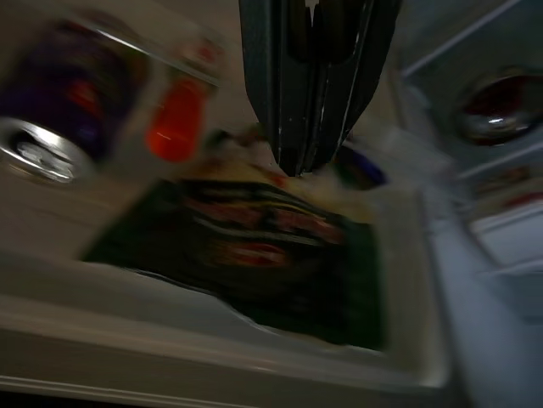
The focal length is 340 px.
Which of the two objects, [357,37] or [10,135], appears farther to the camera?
[10,135]

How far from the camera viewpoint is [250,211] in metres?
0.22

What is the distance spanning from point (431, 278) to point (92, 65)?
14.12 inches

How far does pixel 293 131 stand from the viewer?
3.23 inches

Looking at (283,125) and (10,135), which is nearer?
(283,125)

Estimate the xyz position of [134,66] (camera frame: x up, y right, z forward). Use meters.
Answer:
(0.096, -0.092, 0.223)

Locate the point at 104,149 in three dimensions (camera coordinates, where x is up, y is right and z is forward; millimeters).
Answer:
(36, -98, 196)

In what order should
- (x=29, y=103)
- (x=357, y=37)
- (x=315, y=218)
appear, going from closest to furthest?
(x=357, y=37), (x=29, y=103), (x=315, y=218)

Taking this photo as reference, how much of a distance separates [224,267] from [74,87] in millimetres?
130

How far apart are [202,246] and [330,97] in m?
0.14

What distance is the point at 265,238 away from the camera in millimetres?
209

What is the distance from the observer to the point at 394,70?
2.144 feet

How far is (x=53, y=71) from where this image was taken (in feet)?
0.60

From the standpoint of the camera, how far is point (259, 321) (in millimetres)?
171

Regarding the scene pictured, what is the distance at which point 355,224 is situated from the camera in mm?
247

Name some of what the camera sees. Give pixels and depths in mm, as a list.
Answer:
- can (60, 111): 175 mm
- snack bag (254, 254): 200 mm

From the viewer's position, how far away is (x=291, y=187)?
0.24 metres

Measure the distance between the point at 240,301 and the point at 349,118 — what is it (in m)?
0.12
